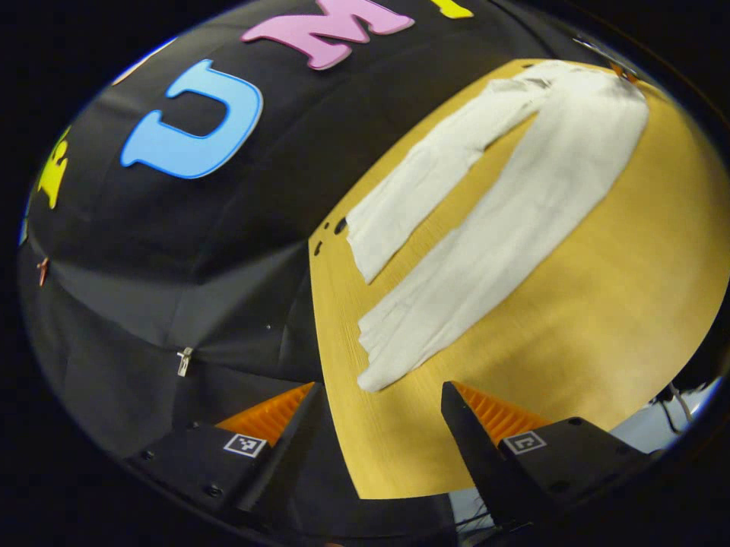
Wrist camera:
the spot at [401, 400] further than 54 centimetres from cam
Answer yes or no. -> no
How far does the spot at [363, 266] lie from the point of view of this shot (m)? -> approximately 0.449 metres
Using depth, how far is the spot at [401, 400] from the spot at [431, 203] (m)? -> approximately 0.336 metres
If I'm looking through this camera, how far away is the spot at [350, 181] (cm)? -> approximately 64.8 centimetres
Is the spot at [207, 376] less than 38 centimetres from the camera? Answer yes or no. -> no
